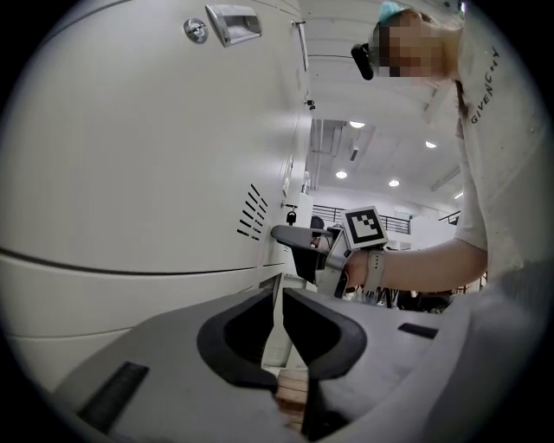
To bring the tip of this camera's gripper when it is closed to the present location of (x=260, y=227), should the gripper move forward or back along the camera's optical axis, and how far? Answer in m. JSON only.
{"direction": "forward", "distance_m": 0.088}

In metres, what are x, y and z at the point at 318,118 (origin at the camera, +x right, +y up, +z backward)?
(0.530, 1.325, -1.368)

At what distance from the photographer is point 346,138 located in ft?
13.08

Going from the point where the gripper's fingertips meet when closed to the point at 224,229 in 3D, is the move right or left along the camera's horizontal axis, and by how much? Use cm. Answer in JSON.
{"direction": "left", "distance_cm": 5.6}

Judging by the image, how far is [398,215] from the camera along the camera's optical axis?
5.17 metres

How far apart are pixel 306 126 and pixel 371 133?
16.683ft

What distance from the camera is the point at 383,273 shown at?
0.525ft

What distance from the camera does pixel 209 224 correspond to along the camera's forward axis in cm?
9.4

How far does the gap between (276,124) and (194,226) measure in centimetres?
20.4

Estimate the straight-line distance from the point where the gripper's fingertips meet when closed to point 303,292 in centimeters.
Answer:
1.9

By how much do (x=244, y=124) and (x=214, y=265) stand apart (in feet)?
0.45

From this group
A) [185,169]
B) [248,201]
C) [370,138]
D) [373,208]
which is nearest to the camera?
[185,169]

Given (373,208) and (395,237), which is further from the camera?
(395,237)

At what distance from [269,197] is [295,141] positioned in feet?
0.79

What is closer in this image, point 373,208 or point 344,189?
point 373,208

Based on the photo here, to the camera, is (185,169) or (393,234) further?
(393,234)

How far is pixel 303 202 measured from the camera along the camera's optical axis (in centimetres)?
62.5

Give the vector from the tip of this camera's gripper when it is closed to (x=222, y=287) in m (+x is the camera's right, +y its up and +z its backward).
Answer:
(-0.064, -0.014, -0.009)

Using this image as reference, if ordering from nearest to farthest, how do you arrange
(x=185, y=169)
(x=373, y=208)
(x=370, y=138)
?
(x=185, y=169)
(x=373, y=208)
(x=370, y=138)

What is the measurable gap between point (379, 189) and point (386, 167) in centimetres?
151.5

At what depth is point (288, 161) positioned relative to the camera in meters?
0.30

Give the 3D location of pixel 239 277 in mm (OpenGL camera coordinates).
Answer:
(-47, -69, -150)

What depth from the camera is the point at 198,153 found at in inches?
2.82

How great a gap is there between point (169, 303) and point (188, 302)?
0.02m

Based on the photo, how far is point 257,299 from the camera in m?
0.09

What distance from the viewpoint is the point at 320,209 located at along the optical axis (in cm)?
656.8

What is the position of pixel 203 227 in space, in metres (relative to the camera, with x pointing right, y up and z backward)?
(-0.054, -0.004, -0.088)
